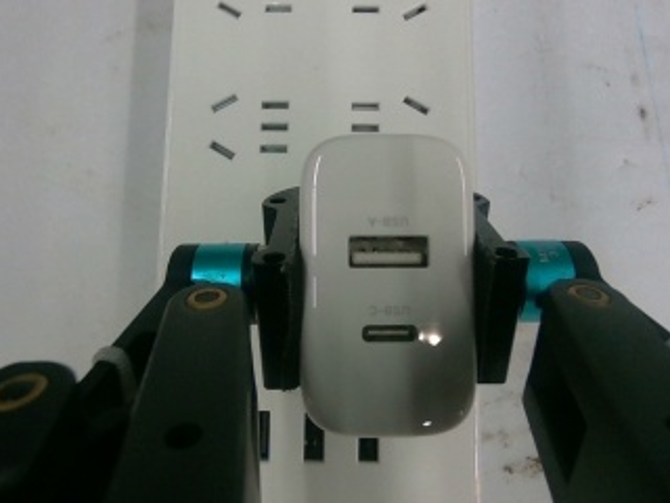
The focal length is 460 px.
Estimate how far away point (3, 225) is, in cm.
15.4
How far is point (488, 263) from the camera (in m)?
0.082
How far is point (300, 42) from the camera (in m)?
0.130
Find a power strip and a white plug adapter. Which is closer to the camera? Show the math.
Power strip: at (300, 72), depth: about 12.9 cm
White plug adapter: at (388, 361), depth: about 8.5 cm
Compare the depths: 8.5 < 12.9
Closer to the camera: white plug adapter
